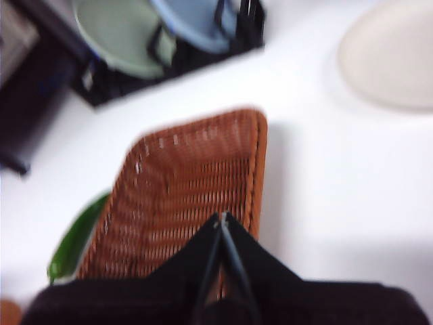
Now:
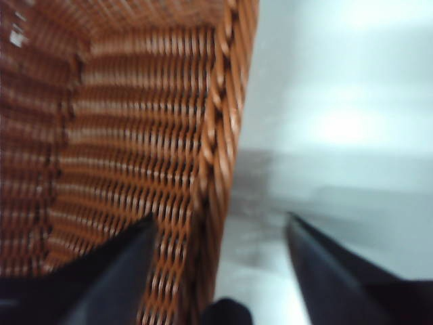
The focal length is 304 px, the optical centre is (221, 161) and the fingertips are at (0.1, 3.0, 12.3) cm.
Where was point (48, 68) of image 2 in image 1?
[150, 183]
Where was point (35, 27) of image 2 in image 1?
[146, 165]
